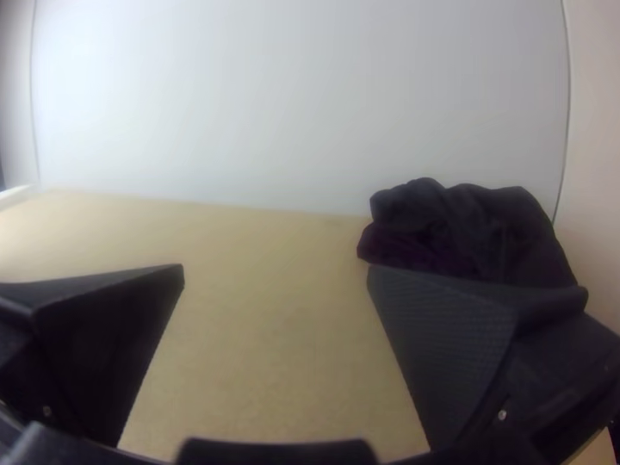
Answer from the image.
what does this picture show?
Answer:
a robot gripper's two dark fingers reach over a plain tan surface, with some dark fabric heaped near a pale wall at the back right.
Report the depth value at the bunched cloth at <468, 228>.
Answer:
12.0 inches from the camera.
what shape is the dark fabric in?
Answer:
an irregular, crumpled heap
What is the depth value of the spot at <133, 96>?
Answer:
Around 26.0 inches.
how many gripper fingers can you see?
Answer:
two
How far does the camera sit from the spot at <473, 323>?
Answer:
2.3 inches.
